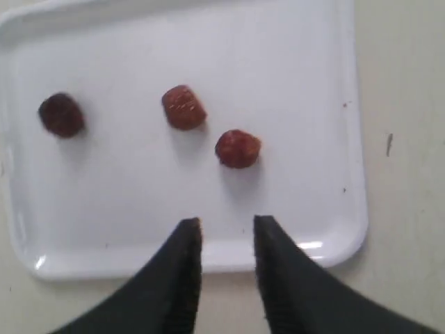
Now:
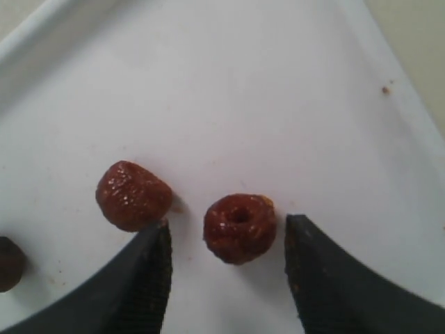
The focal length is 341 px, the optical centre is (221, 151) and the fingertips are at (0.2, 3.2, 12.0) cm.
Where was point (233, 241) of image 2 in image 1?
[233, 156]
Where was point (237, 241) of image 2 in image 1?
[235, 157]
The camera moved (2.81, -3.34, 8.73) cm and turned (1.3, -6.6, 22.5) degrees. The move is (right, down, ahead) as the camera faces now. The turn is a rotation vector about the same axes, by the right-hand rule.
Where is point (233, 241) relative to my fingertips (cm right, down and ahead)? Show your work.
In image 1: (233, 156)
Lens distortion: small
With the camera's turn undone = (233, 156) rotated by (-1.3, 6.6, -22.5) degrees = (274, 151)
Shift in y = 151 - 241 = -90 px
Pixels from centre = 151 - 151 = 0 px
Depth = (focal length * move down - pixels from centre * move ahead) / shift = (341 * (-3.34) - 0 * 8.73) / (-90) = (-1138.94 - 0) / (-90) = -1138.94 / (-90) = 12.7 cm
Right of the camera = (x - centre x) * depth / focal length = (233 - 221) * 12.7 / 341 = 0.4 cm
Down from the camera = (y - centre y) * depth / focal length = (241 - 151) * 12.7 / 341 = 3.4 cm
Offset = (right, down, depth) - fingertips = (0.4, 3.4, 12.7) - (0.2, 3.2, 12.0) = (0.2, 0.2, 0.7) cm
Would closing now pinch that exact spot? maybe
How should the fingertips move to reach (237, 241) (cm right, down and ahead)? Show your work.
In image 1: (235, 157)
Lens distortion: small
With the camera's turn undone = (235, 157) rotated by (-1.3, 6.6, -22.5) degrees = (276, 151)
Shift in y = 151 - 241 = -90 px
Pixels from centre = 151 - 151 = 0 px
Depth = (focal length * move down - pixels from centre * move ahead) / shift = (341 * (-3.34) - 0 * 8.73) / (-90) = (-1138.94 - 0) / (-90) = -1138.94 / (-90) = 12.7 cm
Right of the camera = (x - centre x) * depth / focal length = (237 - 221) * 12.7 / 341 = 0.6 cm
Down from the camera = (y - centre y) * depth / focal length = (241 - 151) * 12.7 / 341 = 3.4 cm
Offset = (right, down, depth) - fingertips = (0.6, 3.4, 12.7) - (0.2, 3.2, 12.0) = (0.4, 0.2, 0.7) cm
Would closing now pinch that exact spot? maybe
